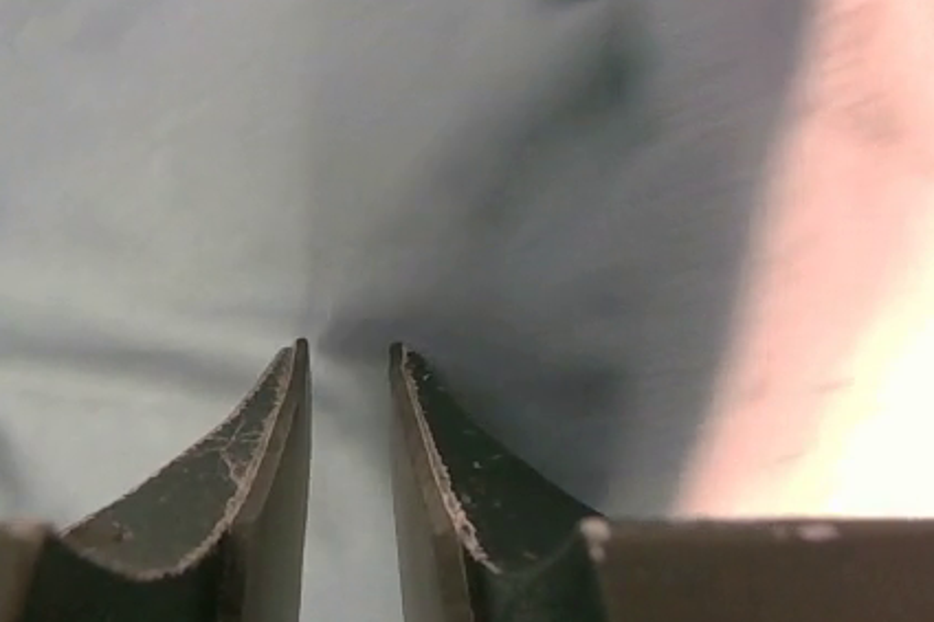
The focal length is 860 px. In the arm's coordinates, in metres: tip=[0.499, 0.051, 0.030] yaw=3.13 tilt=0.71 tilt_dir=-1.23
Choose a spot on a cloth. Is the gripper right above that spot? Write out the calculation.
Cloth: at (34, 143)
Spot straight below the gripper: (372, 342)
Offset right in the image ≈ -0.073 m
Offset up in the image ≈ 0.036 m
Image right, in the arm's axes = (cos(yaw), sin(yaw)) = (cos(3.13), sin(3.13)) = (-1.000, 0.012)
Image up, in the arm's axes = (-sin(yaw), cos(yaw)) = (-0.012, -1.000)
Move = offset right × image right + offset up × image up = -0.073 × (-1.000, 0.012) + 0.036 × (-0.012, -1.000) = (0.073, -0.037) m
New position = tip + move = (0.499, 0.051) + (0.073, -0.037) = (0.572, 0.014) m
Length of the move = √(0.073² + (-0.037)²) = 0.082 m
Lined up (within 0.02 m)? 0.082 ≥ 0.02, so no
